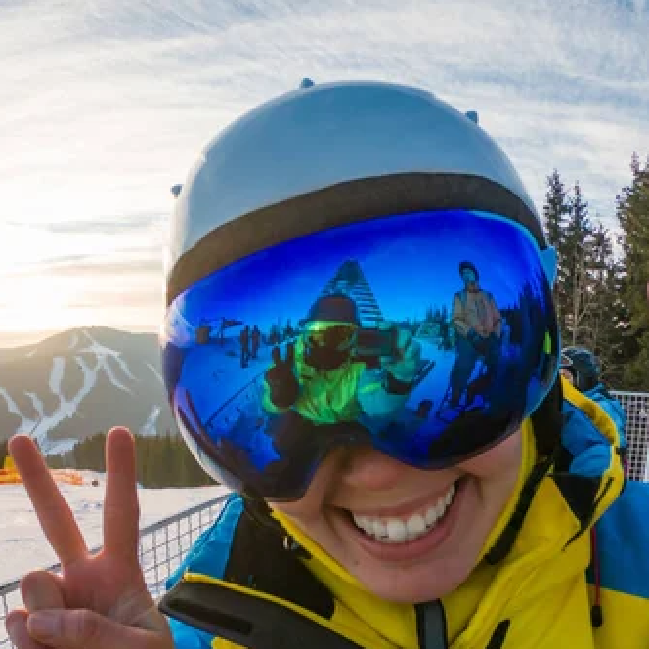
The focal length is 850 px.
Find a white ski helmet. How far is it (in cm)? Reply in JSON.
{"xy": [335, 174], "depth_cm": 44.0}
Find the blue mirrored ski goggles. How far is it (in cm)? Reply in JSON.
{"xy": [362, 348], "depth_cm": 42.4}
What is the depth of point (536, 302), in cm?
44.4
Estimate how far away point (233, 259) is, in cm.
44.2
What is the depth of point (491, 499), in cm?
46.1
